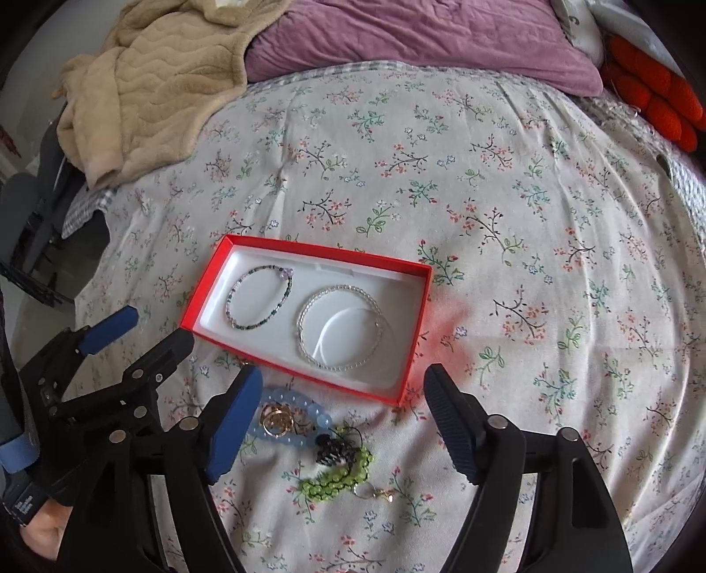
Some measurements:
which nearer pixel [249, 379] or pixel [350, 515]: pixel [249, 379]
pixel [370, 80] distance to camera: 31.4 cm
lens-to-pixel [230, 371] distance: 23.1 cm
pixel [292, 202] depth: 29.1 cm
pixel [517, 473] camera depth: 4.9 cm
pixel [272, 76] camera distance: 43.8 cm
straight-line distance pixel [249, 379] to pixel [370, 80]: 43.0 cm
